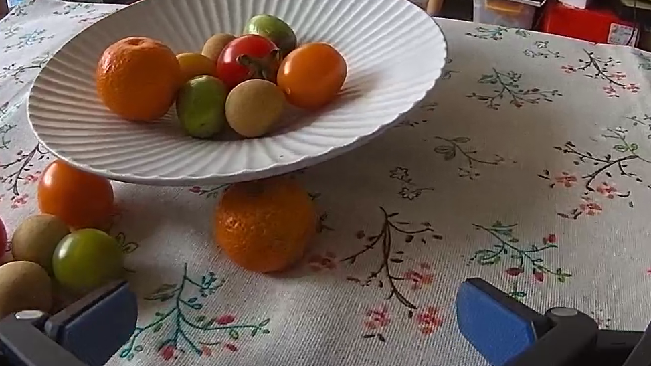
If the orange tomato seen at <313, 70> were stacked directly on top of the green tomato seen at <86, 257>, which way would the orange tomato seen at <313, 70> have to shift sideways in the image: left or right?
left
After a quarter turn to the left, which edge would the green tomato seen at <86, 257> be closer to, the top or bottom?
bottom
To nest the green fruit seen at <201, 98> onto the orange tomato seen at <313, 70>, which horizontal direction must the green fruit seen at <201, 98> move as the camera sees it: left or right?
right
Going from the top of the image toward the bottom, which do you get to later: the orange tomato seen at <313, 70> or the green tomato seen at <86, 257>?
the green tomato
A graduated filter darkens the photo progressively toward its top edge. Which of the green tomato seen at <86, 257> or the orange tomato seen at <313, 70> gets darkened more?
the orange tomato
